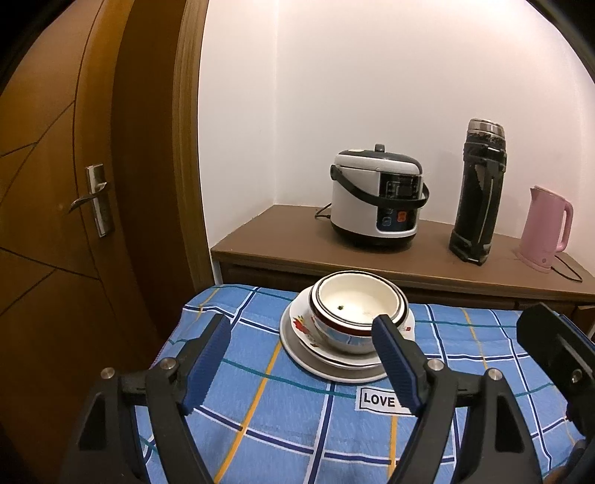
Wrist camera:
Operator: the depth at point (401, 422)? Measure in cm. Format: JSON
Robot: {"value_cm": 18.7}
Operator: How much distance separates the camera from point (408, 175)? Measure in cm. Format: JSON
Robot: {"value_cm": 39.4}
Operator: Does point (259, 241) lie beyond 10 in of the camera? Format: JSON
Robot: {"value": true}
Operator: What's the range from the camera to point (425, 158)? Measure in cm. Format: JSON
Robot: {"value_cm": 62.5}
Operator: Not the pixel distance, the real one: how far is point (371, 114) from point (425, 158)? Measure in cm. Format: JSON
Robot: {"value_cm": 23.0}
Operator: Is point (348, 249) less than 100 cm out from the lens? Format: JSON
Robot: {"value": true}
